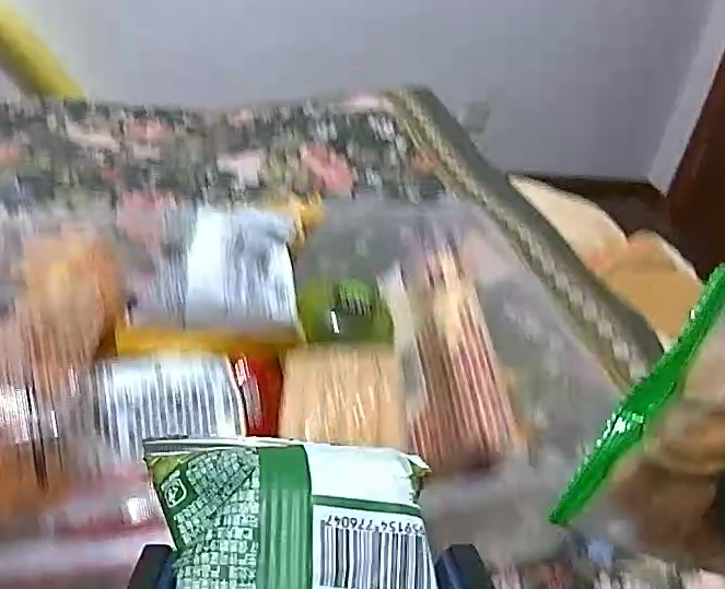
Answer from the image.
Which of these is closer to the viewer: the point at column 479, row 360 or the point at column 575, row 319?
Options: the point at column 575, row 319 | the point at column 479, row 360
Answer:
the point at column 479, row 360
how far the point at column 293, row 553 from the point at column 479, row 360
Options: 0.070 m | 0.150 m | 0.322 m | 0.692 m
Answer:
0.150 m
how far apart the point at column 575, row 319 and the point at column 497, row 93
Options: 0.410 m | 0.781 m | 0.215 m | 1.490 m
Answer:
1.490 m
How far off is the point at column 92, row 225 from the point at column 165, row 72?
Options: 2.216 m | 0.642 m | 1.193 m | 4.117 m
Answer:
1.193 m
What is the distance between the camera and the point at column 497, row 93?
Options: 1.757 m | 2.872 m
Answer:
1.757 m
